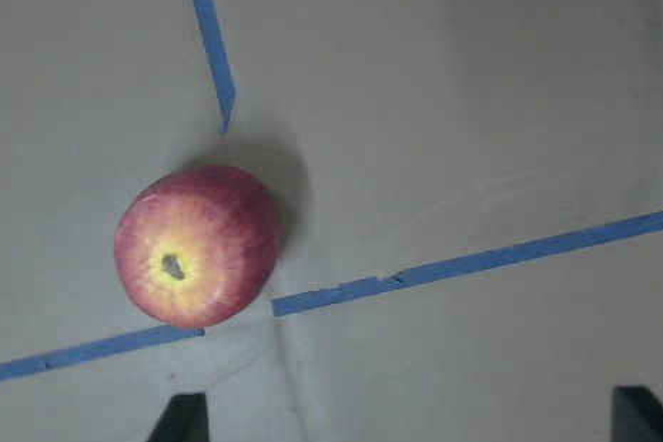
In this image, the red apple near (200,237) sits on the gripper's left.
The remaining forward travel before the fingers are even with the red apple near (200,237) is 13.2cm.
